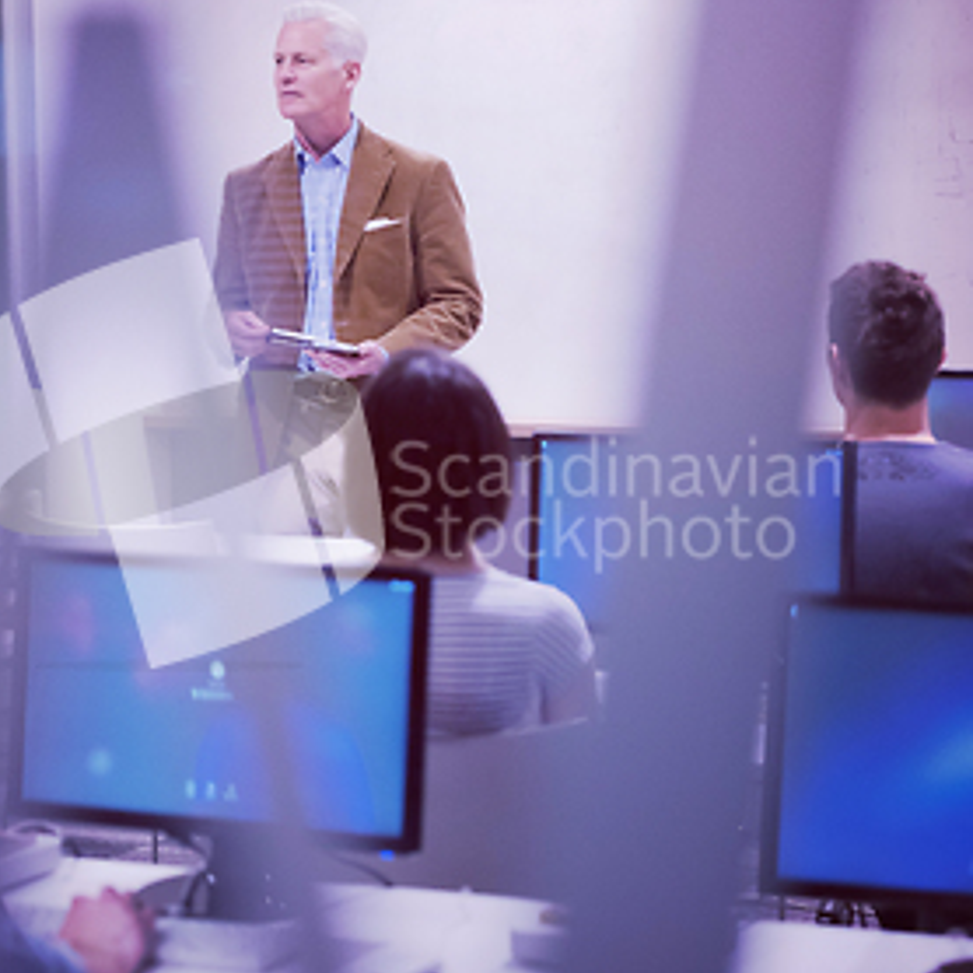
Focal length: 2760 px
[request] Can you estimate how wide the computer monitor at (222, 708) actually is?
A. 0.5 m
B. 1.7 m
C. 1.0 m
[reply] A
